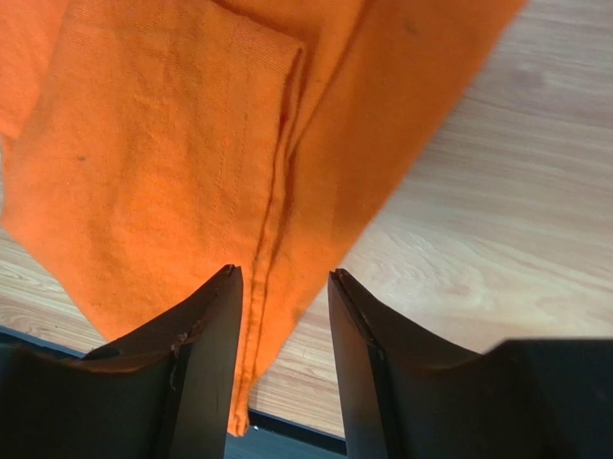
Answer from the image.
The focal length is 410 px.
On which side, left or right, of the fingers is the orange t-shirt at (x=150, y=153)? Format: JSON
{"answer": "left"}
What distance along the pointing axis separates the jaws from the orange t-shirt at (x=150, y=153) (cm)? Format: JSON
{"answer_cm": 3.6}
